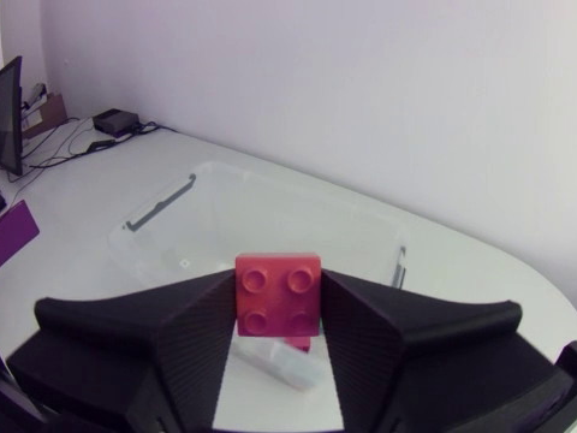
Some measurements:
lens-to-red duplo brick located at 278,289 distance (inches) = 3.9
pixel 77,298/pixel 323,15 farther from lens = pixel 323,15
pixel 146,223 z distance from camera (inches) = 11.2
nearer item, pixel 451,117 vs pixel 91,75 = pixel 451,117
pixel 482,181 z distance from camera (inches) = 17.9
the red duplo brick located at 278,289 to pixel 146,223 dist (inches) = 9.7
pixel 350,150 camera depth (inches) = 23.3
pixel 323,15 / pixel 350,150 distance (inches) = 11.9
